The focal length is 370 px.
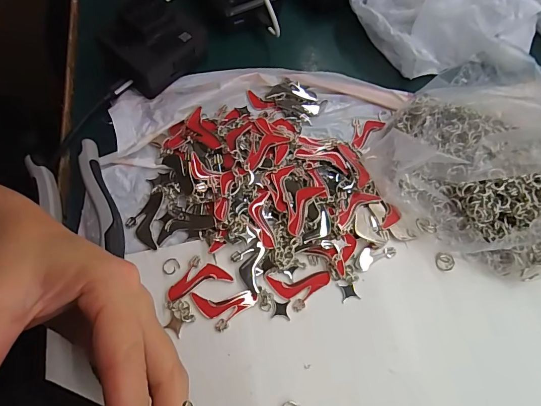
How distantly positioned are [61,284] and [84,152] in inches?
6.10

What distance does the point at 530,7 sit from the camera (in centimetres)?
34.6

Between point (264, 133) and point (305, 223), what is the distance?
91 millimetres

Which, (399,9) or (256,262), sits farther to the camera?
(399,9)

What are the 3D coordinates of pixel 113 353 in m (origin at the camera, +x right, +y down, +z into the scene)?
(-0.058, 0.056, 0.135)

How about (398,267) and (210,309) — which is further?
(398,267)

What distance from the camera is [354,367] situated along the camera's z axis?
25.4cm

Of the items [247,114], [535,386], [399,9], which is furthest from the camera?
[399,9]

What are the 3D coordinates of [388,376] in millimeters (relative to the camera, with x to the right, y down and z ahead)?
(79, 117, 254)

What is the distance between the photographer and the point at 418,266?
289 mm

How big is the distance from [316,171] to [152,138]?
14.0 centimetres

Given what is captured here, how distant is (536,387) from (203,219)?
0.254 meters

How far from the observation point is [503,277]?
28.6cm

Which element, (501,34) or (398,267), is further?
(501,34)

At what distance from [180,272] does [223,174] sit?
8.4 cm

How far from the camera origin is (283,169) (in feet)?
1.018

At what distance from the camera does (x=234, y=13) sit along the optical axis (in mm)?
367

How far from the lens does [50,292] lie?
15.4 cm

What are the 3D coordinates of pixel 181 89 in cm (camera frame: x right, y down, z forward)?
(-8.3, -10.6, 34.1)

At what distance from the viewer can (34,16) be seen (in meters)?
0.724

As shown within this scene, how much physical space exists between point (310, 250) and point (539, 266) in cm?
16.3

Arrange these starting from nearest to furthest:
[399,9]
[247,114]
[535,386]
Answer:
[535,386] < [247,114] < [399,9]

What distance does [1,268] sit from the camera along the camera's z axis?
0.501ft
